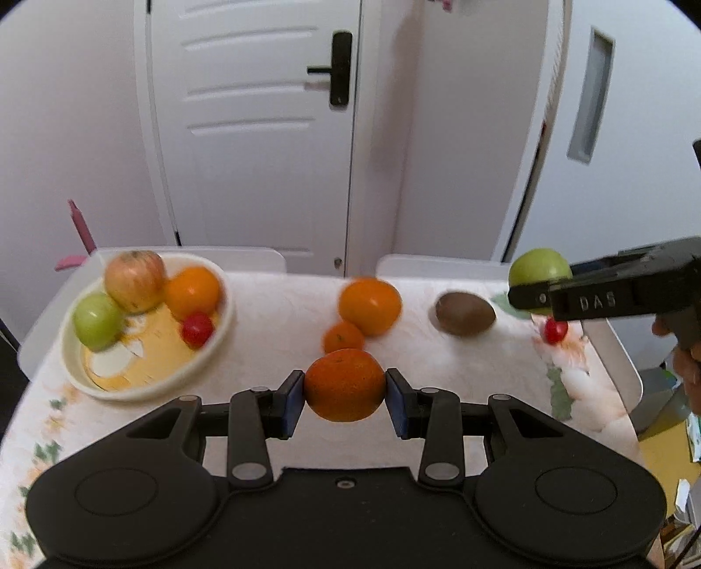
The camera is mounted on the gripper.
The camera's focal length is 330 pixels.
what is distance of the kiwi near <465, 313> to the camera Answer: 30.7 centimetres
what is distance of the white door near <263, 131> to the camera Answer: 102.8 centimetres
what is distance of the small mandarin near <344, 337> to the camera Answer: 27.4 centimetres
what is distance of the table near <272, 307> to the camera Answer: 33.7 centimetres
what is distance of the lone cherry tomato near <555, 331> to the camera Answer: 31.0 centimetres
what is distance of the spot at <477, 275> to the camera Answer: 36.9 centimetres
